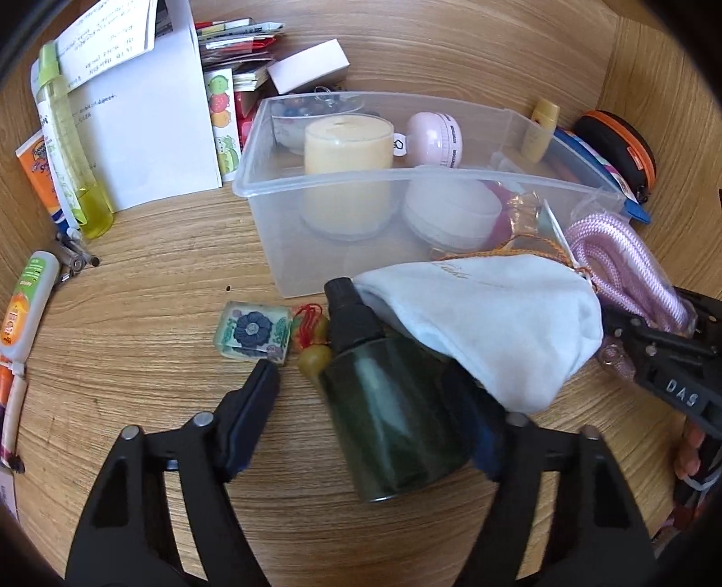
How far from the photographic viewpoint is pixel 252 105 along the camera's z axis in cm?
19.7

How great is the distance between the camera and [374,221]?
0.380 ft

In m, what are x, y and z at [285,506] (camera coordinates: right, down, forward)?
(-0.030, 0.087, 0.084)

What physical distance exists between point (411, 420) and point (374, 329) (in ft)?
0.116

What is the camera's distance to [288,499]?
0.087m

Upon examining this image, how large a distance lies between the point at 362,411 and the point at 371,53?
0.347 metres

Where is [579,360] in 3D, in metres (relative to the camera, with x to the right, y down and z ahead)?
(0.068, 0.021, 0.064)

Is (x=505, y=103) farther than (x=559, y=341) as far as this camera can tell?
Yes

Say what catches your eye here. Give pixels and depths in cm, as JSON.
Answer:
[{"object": "dark green bottle", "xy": [392, 415], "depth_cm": 8.0}, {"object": "white pouch", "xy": [496, 325], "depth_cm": 6.8}]

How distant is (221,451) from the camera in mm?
61

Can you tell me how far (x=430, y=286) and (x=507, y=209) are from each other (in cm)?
7.1

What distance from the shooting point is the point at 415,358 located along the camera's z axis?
0.092 metres

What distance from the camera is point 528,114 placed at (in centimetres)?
29.6

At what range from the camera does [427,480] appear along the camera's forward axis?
2.75 inches

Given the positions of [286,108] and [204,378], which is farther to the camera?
[286,108]

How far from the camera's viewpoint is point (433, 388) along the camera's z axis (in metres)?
0.088

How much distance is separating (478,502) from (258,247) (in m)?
0.189
